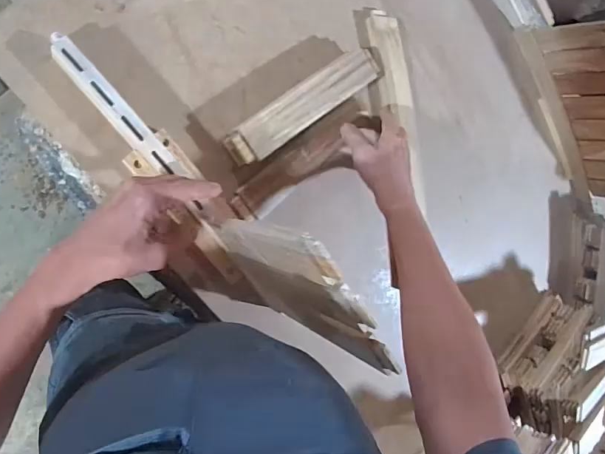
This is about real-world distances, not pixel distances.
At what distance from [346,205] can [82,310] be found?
0.38 meters

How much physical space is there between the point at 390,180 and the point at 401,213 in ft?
0.17

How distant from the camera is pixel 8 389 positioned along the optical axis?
0.995 feet

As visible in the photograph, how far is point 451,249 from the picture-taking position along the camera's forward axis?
2.452 feet

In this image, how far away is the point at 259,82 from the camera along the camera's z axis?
564mm

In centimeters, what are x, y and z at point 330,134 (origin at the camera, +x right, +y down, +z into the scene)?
(3.9, -12.3, 60.0)

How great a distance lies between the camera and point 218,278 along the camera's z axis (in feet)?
1.81

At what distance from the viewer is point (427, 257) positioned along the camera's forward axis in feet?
1.49

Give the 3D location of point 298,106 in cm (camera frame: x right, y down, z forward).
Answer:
(-0.1, -14.7, 54.3)

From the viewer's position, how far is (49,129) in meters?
0.46

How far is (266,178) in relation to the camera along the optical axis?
22.34 inches

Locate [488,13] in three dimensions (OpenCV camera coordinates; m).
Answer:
(0.380, -0.421, 0.772)

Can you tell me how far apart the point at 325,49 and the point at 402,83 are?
12.2 cm

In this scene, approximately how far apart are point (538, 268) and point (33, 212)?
1271mm

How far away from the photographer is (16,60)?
421 mm

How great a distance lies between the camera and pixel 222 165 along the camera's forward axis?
54.2cm
